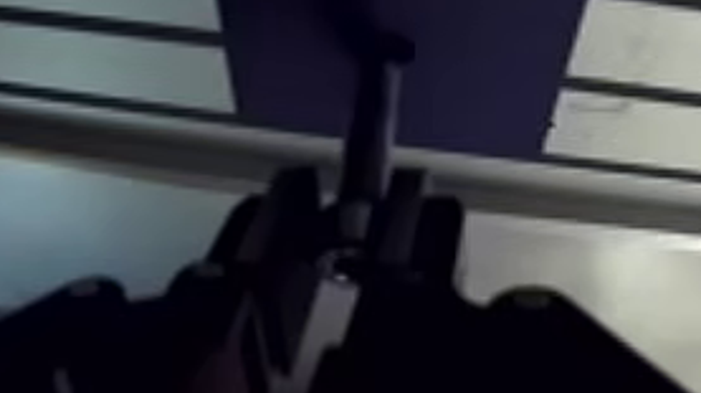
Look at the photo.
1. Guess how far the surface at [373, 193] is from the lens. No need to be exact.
18 cm
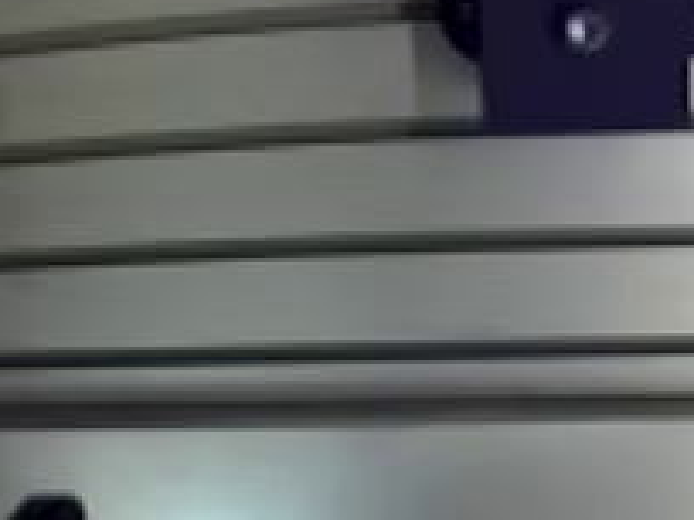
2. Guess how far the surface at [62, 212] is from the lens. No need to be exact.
59 cm
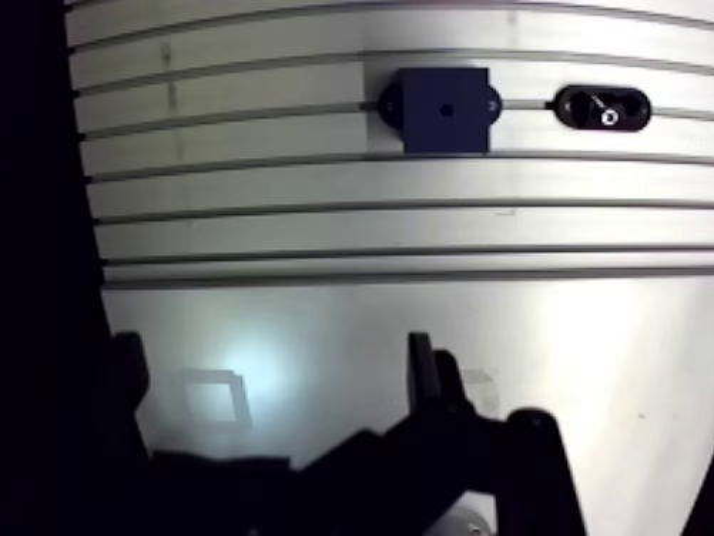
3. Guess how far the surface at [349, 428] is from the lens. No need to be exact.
64 cm
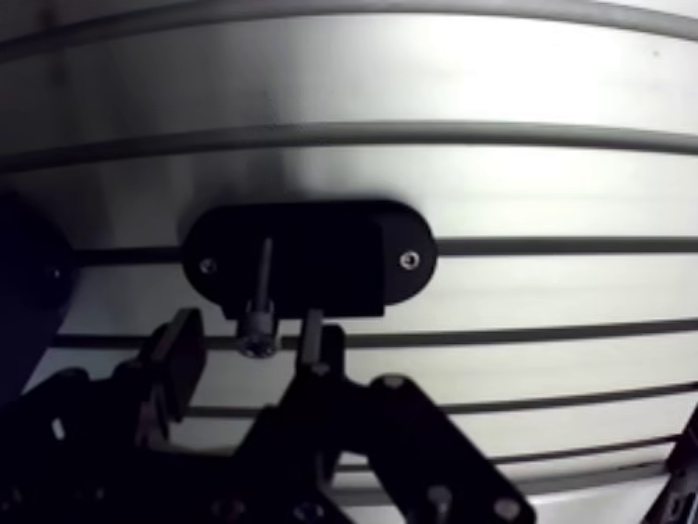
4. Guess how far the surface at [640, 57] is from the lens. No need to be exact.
17 cm
